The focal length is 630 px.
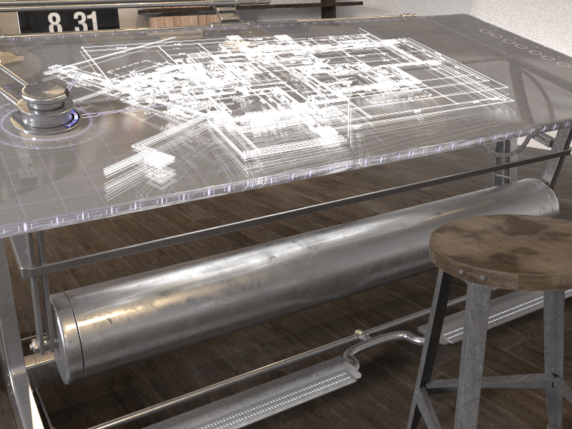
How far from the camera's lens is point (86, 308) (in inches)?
53.6

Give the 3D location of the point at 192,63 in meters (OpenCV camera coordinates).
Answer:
(-0.26, -0.41, 1.71)

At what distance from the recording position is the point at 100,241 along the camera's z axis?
2.87 metres

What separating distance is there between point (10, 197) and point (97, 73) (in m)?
0.59

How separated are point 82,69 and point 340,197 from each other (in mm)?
1976

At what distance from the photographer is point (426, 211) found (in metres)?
1.85

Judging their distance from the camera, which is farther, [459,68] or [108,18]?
[108,18]

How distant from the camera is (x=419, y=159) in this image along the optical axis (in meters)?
4.15

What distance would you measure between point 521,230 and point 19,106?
1.02 metres

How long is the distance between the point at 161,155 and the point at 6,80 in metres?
0.51

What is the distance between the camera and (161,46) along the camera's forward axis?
1.80m

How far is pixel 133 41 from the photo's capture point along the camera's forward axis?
71.1 inches

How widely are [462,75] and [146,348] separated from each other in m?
1.19

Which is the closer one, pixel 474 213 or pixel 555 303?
pixel 555 303

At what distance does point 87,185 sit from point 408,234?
946 millimetres

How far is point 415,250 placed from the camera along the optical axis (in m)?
1.77

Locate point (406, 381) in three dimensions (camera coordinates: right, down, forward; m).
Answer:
(0.31, 0.43, 1.65)

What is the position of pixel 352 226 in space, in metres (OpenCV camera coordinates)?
(0.18, 0.03, 1.74)

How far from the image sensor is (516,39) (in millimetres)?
2288

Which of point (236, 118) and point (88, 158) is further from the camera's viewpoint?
point (236, 118)

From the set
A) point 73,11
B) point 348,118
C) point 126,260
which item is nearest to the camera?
point 348,118

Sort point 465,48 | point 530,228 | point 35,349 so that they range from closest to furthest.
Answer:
point 530,228, point 35,349, point 465,48

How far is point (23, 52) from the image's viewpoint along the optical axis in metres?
1.64
